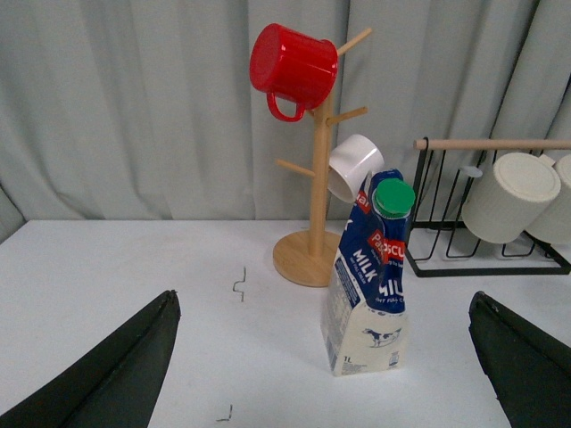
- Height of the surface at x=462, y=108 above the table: 204 millimetres
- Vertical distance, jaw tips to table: 258 millimetres
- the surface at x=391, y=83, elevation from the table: 238 millimetres
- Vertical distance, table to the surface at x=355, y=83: 238 millimetres
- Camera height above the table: 329 millimetres
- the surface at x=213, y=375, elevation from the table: 0 millimetres
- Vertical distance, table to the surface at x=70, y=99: 217 millimetres
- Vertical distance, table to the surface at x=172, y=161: 122 millimetres
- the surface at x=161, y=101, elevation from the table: 214 millimetres
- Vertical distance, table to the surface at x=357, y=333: 75 millimetres
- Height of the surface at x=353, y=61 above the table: 265 millimetres
